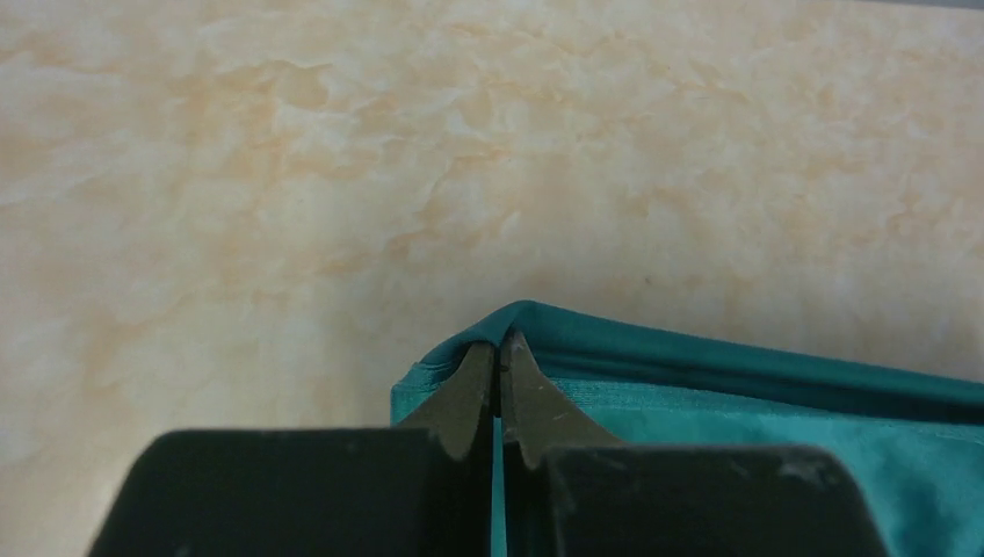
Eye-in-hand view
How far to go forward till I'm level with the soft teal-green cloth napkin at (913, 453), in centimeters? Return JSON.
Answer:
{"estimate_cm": 2.6}
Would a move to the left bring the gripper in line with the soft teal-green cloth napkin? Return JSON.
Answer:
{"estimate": false}
